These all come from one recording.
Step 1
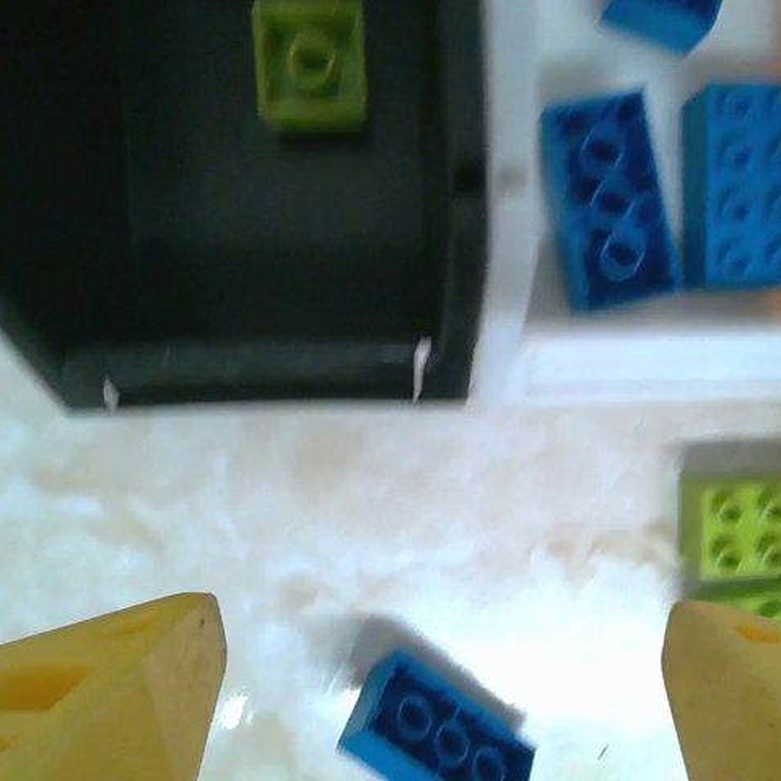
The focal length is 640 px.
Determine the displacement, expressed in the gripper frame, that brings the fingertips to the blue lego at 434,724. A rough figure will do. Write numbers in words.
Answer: left zero inches / down five inches / forward three inches
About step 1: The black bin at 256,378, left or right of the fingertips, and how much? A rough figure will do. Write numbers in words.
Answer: left two inches
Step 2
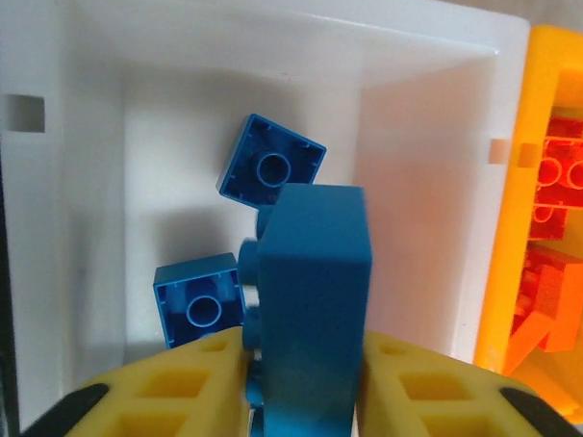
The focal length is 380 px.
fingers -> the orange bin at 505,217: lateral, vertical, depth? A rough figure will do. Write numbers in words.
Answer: right two inches / up one inch / forward one inch
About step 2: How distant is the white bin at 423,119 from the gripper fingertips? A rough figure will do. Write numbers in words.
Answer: three inches
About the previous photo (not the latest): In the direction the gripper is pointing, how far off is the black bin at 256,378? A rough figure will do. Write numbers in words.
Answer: four inches
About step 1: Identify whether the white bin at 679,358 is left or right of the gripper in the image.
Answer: right
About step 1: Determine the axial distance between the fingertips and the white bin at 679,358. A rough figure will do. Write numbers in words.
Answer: four inches
